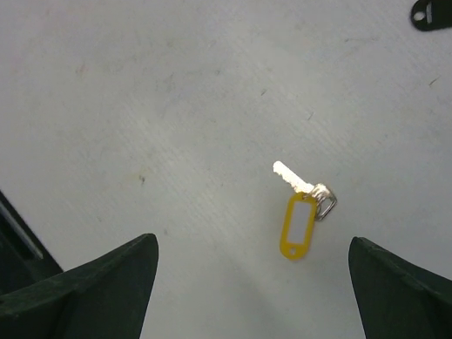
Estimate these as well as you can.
### If the camera were level and pointing due north, would the silver blade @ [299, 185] be toward the west or east?
east

### In standard image coordinates, is the x value of the silver blade less than half the image width?
no

